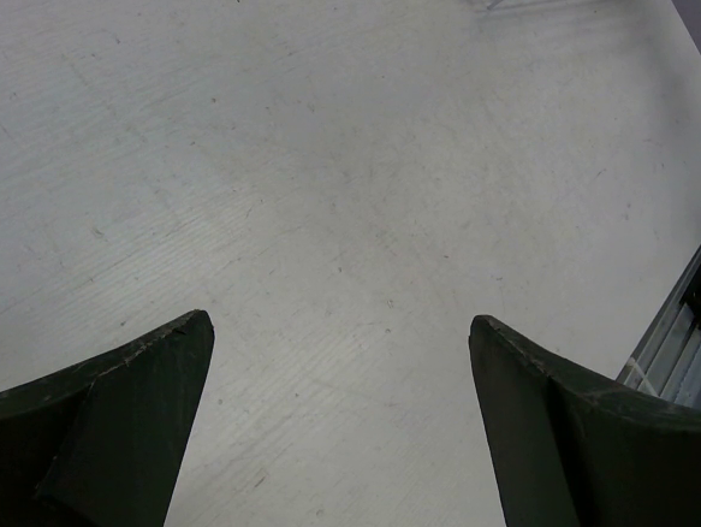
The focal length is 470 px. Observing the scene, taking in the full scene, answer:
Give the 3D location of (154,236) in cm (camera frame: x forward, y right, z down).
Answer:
(27.5, -11.4, -1.6)

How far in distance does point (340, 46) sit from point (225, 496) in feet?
1.06

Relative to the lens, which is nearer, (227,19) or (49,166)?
(49,166)

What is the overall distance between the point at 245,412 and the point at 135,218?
13.0cm

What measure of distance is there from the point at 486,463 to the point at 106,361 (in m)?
0.32

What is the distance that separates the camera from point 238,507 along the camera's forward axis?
26.7cm

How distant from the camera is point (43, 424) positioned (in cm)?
7.2

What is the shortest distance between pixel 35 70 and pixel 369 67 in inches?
8.90

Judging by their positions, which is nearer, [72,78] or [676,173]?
[72,78]

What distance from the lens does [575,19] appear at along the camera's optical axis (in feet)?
1.73

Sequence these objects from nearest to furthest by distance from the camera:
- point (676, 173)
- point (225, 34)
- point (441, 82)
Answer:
point (225, 34) → point (441, 82) → point (676, 173)

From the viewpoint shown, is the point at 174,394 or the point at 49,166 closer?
the point at 174,394

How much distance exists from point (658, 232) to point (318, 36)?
0.43 meters

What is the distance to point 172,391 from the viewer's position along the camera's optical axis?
0.12 m

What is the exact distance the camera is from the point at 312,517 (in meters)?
0.28

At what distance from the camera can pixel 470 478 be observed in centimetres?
34.4

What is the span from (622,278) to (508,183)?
170 millimetres

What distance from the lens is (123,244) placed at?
26.6 centimetres

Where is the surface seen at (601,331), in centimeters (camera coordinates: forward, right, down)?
(44.4, 24.0, 6.5)

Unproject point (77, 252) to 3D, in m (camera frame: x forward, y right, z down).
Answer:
(0.255, -0.148, -0.006)

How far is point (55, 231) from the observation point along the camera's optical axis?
0.25m

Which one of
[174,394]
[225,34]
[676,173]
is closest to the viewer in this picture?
[174,394]

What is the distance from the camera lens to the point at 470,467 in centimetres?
34.6
